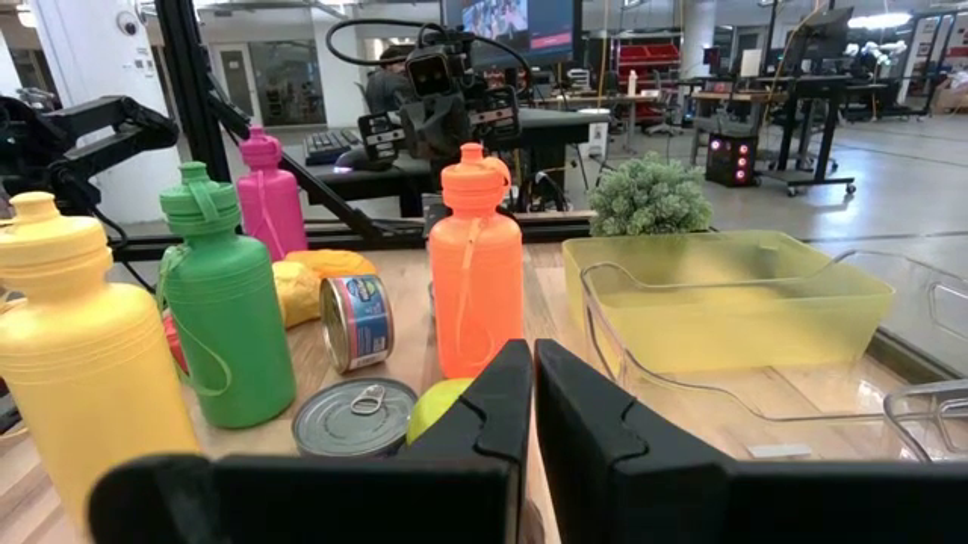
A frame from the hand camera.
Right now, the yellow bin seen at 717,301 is 33.8 centimeters from the gripper tips.
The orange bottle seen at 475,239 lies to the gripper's left.
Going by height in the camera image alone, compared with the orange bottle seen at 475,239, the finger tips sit lower.
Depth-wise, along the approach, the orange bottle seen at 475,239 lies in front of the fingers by 23.4 centimeters.
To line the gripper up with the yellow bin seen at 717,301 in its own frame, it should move 17.7 centimeters to the right and 10.4 centimeters down.
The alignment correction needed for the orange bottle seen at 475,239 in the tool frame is 1.7 centimeters to the left and 4.2 centimeters down.
